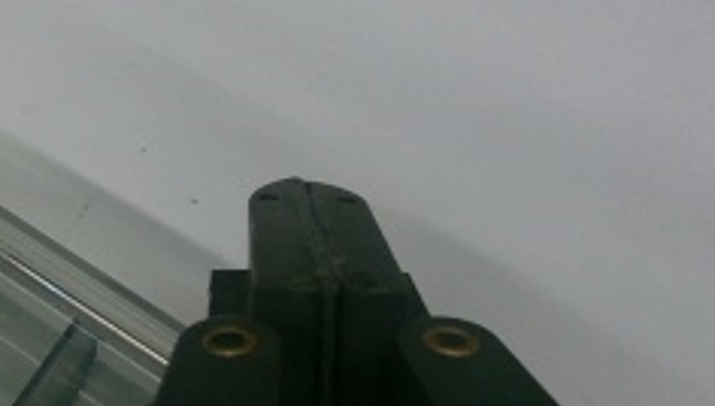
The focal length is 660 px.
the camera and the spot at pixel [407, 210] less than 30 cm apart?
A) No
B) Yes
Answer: B
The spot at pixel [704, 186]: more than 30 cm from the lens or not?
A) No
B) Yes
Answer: A
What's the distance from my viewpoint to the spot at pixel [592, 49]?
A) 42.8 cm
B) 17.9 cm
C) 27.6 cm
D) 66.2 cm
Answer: B
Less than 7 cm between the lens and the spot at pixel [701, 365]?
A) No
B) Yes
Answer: A
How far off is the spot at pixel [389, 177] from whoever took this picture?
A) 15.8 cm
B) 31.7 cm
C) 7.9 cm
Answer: A
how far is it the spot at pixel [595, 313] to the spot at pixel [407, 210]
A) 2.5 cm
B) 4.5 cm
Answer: B
